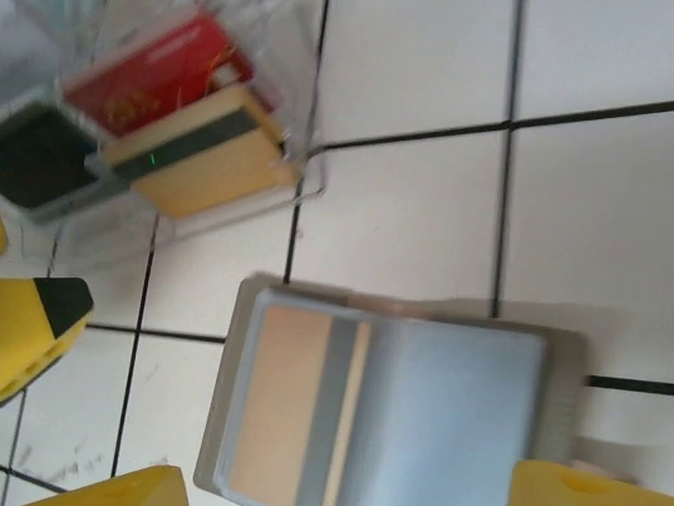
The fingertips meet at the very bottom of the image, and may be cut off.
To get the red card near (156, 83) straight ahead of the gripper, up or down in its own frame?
up
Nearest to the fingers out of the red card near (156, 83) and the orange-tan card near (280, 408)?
orange-tan card
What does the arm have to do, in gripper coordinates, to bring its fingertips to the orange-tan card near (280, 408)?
left by 2.7 cm, down by 6.5 cm, forward by 10.7 cm
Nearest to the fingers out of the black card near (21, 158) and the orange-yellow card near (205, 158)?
orange-yellow card
